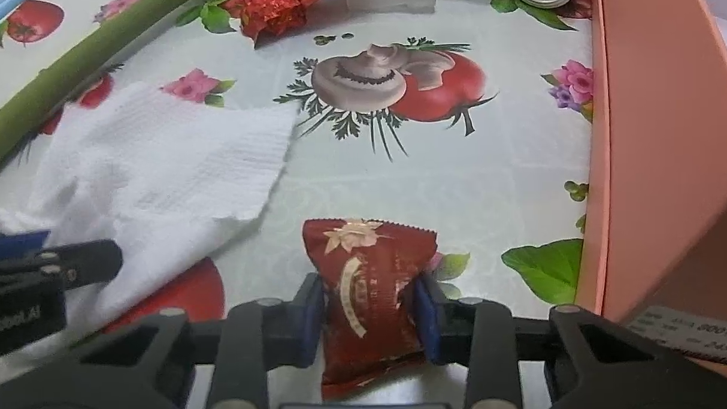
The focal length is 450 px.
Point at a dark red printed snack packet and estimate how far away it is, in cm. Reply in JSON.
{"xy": [366, 261], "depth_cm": 14.9}
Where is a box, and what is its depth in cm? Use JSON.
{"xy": [709, 237], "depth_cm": 7.6}
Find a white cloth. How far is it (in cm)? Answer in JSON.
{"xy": [156, 172], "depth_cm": 22.7}
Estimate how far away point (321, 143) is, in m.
0.233
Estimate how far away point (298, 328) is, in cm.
10.5
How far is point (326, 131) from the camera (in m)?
0.238
